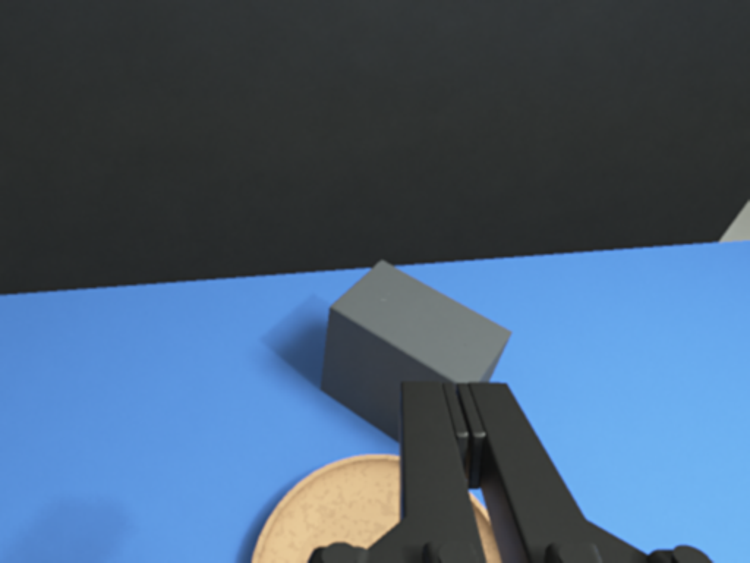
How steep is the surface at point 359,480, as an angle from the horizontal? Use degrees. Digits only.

34

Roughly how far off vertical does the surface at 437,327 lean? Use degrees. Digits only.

90

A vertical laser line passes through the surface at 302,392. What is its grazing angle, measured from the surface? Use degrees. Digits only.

90

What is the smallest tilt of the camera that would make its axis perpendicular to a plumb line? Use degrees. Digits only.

43

